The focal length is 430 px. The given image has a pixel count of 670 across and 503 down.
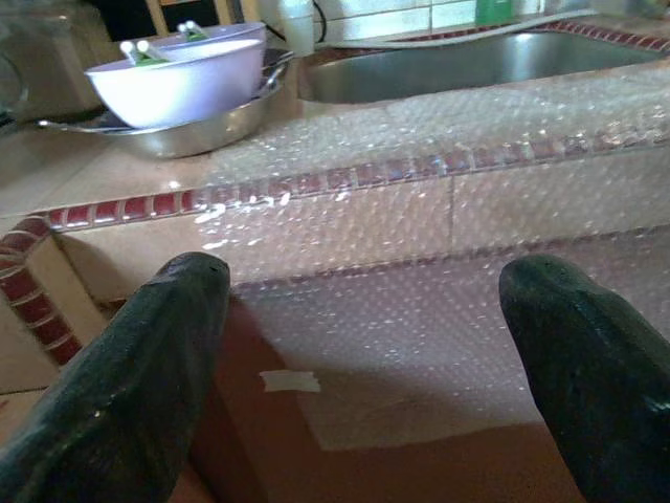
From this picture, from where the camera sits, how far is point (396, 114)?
1.210 feet

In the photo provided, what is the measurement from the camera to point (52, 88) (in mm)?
483

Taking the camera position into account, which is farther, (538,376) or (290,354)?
(290,354)

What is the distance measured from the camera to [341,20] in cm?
73.5

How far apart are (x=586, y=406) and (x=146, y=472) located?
0.228 feet

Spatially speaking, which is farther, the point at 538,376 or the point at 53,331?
the point at 53,331

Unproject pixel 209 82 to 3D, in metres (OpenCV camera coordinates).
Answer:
(-0.096, -0.130, 0.322)

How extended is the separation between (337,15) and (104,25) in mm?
382

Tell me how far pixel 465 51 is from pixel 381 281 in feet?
1.692

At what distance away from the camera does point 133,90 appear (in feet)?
1.032

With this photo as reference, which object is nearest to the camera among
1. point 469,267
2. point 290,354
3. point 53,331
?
point 53,331

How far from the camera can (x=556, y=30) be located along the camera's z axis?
0.640 metres

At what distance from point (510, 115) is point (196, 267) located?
1.033ft

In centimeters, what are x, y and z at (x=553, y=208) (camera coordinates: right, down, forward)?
(15.3, -3.1, 29.3)

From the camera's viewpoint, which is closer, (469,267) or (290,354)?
(469,267)

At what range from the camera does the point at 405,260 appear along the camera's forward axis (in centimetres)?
31.8

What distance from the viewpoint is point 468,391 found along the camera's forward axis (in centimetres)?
48.6

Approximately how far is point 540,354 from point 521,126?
0.275m

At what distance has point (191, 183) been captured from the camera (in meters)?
0.309

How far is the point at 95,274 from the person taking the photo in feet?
1.031

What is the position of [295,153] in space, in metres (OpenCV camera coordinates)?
(-0.031, -0.076, 0.326)

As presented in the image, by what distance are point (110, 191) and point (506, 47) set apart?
2.111 feet

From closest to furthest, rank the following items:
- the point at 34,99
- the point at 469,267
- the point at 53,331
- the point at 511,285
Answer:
the point at 511,285
the point at 53,331
the point at 469,267
the point at 34,99
